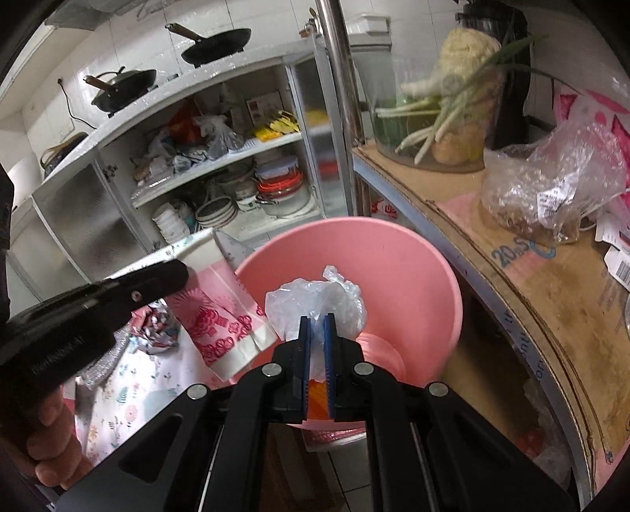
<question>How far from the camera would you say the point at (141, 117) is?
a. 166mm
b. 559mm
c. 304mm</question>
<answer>b</answer>
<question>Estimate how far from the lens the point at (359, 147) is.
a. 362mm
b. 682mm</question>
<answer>a</answer>
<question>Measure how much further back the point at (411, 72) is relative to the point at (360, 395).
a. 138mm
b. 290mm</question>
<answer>a</answer>
